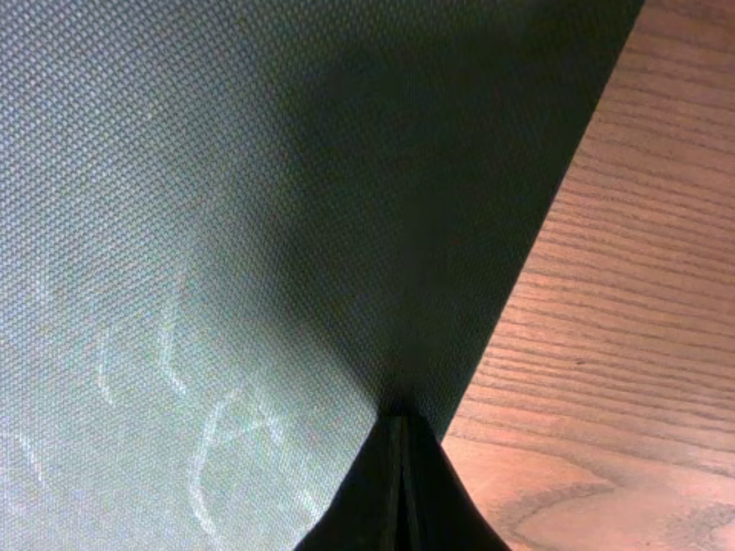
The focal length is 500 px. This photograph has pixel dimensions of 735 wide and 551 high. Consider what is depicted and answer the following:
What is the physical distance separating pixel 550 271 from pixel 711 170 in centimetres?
6.1

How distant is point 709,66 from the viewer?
142 mm

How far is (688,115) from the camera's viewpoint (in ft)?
0.485

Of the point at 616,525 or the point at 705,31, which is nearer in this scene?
the point at 705,31

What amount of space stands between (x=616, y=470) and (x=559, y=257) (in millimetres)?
111

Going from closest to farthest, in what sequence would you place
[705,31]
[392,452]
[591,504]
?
[392,452], [705,31], [591,504]

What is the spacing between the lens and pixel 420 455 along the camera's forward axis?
7.7cm

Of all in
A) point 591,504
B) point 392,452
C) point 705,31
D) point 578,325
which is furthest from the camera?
point 591,504

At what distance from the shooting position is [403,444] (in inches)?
3.20

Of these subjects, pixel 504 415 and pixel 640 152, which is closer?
pixel 640 152

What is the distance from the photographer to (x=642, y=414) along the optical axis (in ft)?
0.651

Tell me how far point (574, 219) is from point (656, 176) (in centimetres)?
2.9

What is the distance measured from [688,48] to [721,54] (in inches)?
0.43

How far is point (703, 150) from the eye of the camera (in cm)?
15.2

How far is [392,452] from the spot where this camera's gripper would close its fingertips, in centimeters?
1.7

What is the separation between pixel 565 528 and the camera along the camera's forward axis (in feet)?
0.748

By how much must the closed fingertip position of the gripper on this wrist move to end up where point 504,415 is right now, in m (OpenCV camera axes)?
(0.050, 0.023, 0.104)

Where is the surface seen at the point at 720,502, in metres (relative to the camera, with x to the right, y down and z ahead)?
(0.165, 0.107, 0.221)

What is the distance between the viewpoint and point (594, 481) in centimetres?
21.5

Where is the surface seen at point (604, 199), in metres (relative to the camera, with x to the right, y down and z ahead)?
(0.079, -0.025, 0.160)

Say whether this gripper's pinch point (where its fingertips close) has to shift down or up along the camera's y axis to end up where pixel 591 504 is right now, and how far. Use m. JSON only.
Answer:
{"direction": "down", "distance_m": 0.071}

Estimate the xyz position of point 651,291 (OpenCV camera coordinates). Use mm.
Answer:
(104, 6, 174)

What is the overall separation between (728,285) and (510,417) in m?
0.095

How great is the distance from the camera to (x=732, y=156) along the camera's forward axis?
0.153 m
